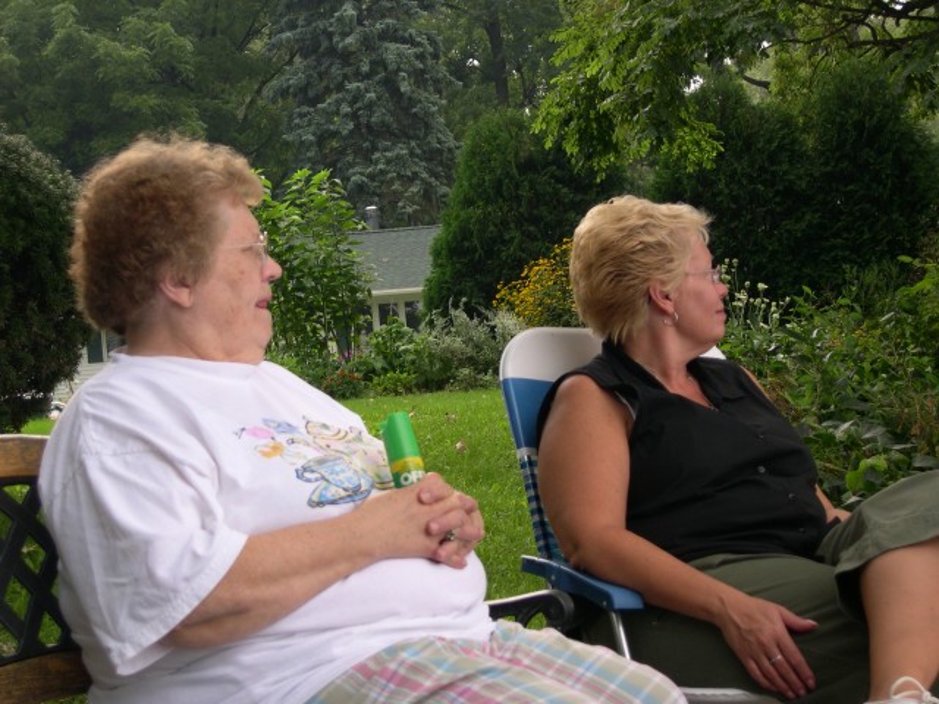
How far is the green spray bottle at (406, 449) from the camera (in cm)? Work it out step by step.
Opposite edges: (392, 413), (410, 485)
Real size ~ 13.7 cm
Size in pixels = sqrt((410 - 392)**2 + (485 - 413)**2) = 74 px
Focal length ~ 1190 px
Depth = focal length * real size / size in pixels = 1190 * 13.7 / 74 = 220.3 cm
